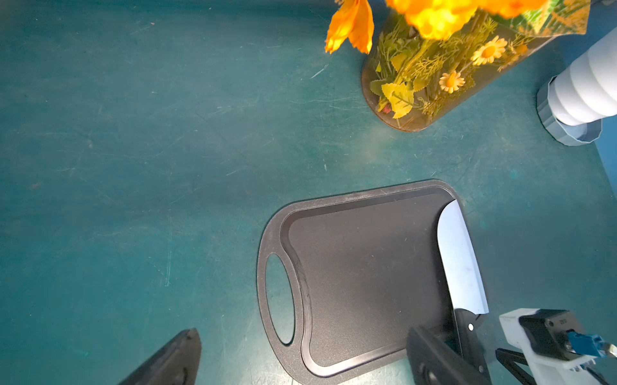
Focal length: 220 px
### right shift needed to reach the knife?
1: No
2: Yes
2

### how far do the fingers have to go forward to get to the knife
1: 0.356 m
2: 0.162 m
2

